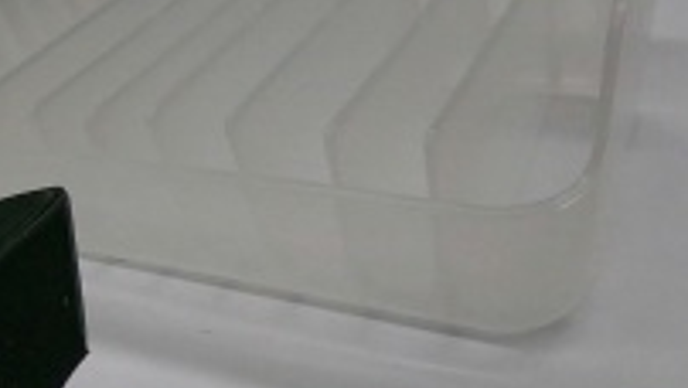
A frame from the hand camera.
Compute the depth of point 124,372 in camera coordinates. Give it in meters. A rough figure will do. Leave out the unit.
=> 0.22
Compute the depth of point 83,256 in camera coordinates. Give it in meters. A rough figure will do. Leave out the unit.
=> 0.26
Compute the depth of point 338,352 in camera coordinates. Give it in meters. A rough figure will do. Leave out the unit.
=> 0.21
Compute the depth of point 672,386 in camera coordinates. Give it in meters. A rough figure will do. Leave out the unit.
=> 0.18
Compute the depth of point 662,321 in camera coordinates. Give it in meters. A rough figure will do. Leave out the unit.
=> 0.19
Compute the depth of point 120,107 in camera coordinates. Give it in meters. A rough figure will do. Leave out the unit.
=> 0.22
